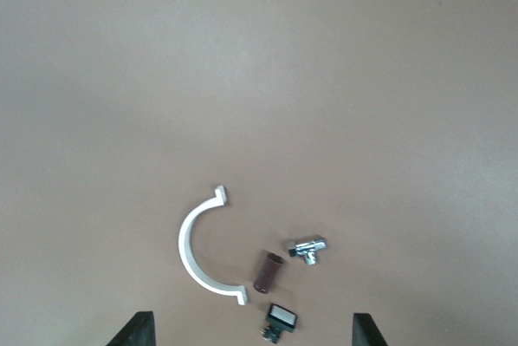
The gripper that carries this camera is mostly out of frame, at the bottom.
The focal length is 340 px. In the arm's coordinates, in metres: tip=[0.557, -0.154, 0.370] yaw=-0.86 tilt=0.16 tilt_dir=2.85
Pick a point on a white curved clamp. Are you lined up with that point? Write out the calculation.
White curved clamp: pixel (238, 291)
Where the gripper would land: (300, 203)
Offset right in the image ≈ -0.102 m
Offset up in the image ≈ -0.147 m
Image right, in the arm's axes = (cos(yaw), sin(yaw)) = (cos(-0.86), sin(-0.86)) = (0.652, -0.758)
Image up, in the arm's axes = (-sin(yaw), cos(yaw)) = (0.758, 0.652)
Move = offset right × image right + offset up × image up = -0.102 × (0.652, -0.758) + (-0.147) × (0.758, 0.652) = (-0.178, -0.019) m
New position = tip + move = (0.557, -0.154) + (-0.178, -0.019) = (0.379, -0.173) m
Distance to move = √((-0.178)² + (-0.019)²) = 0.179 m
Lined up (within 0.02 m)? 0.179 ≥ 0.02, so no
